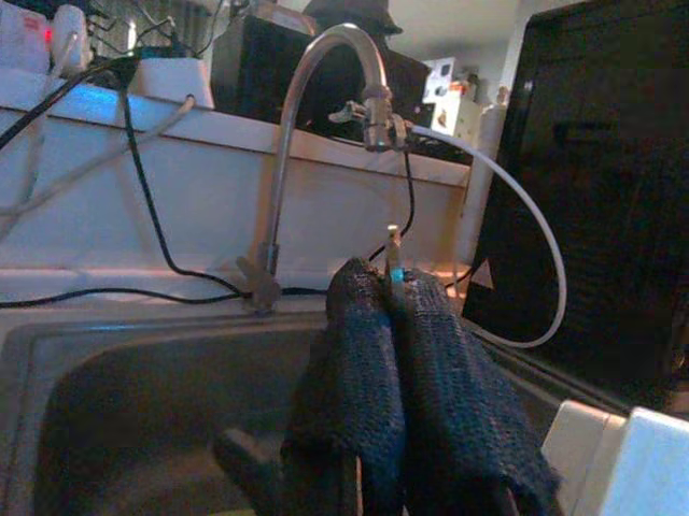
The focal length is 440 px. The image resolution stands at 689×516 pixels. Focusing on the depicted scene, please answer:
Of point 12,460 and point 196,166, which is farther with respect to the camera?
point 196,166

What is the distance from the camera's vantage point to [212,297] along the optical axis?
0.56 meters

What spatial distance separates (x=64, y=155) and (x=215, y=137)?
15.5 cm

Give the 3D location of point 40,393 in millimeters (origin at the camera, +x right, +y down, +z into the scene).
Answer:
(-236, 101, 333)

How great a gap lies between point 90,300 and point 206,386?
0.16 metres

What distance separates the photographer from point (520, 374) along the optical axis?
0.53 m

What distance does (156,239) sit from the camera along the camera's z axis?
0.53 metres

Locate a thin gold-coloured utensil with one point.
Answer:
(394, 247)

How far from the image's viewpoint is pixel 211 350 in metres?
0.49

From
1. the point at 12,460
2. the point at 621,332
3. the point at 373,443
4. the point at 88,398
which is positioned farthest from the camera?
the point at 621,332

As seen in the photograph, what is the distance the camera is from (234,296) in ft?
1.88

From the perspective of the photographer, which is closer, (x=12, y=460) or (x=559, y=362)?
(x=12, y=460)

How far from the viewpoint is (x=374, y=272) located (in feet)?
0.30

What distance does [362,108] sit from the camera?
36.2cm

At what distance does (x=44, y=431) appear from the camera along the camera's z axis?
0.990 ft

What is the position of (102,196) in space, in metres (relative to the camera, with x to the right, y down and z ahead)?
(-0.271, -0.074, 0.479)

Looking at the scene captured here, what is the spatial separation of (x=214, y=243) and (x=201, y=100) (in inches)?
7.04

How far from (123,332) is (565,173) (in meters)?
0.54
